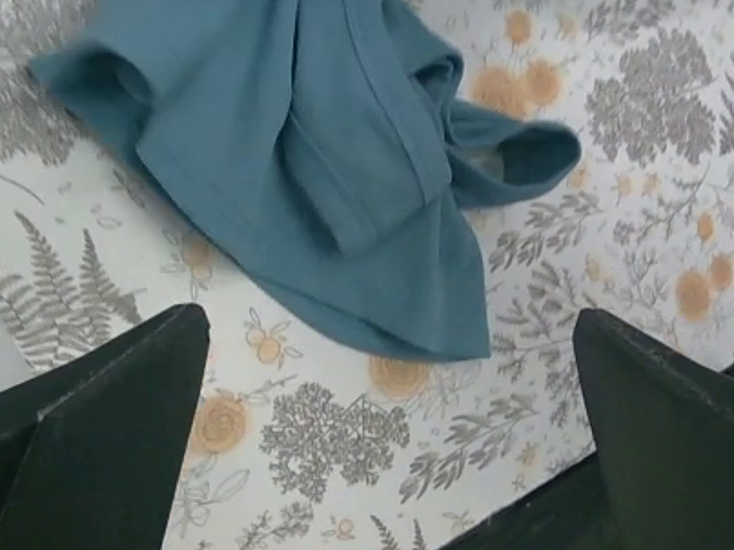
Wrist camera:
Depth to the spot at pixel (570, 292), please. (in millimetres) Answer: 464mm.
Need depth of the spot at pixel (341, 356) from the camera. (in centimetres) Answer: 38.1cm.
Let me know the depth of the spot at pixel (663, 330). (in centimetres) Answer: 50.7cm.
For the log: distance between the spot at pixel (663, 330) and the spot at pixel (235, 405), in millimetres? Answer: 318mm.
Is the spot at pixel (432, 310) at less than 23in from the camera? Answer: Yes.
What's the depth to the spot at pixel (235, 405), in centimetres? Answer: 35.2cm.
